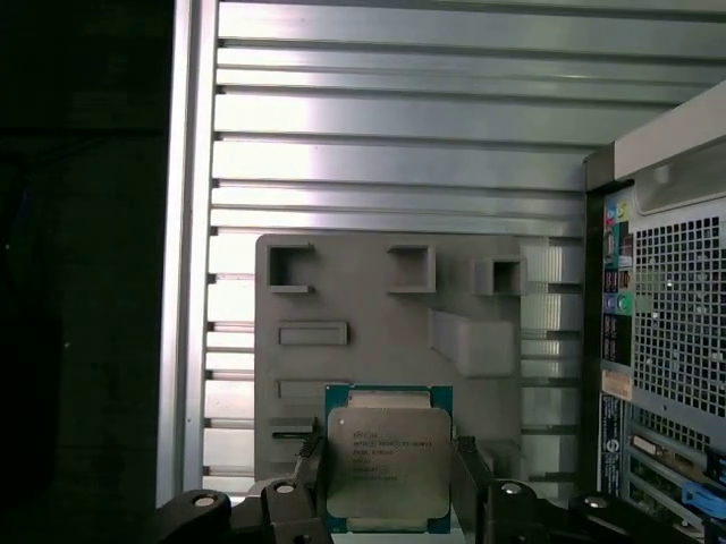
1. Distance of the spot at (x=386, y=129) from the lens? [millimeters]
Roughly 377 mm
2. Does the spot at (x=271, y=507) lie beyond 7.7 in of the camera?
No
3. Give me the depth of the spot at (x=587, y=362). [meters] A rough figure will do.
Roughly 0.36 m
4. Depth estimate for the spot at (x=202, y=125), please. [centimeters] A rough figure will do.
Roughly 37 cm
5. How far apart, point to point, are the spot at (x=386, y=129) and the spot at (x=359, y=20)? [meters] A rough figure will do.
Roughly 0.10 m
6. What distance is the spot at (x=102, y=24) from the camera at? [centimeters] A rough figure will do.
Roughly 119 cm
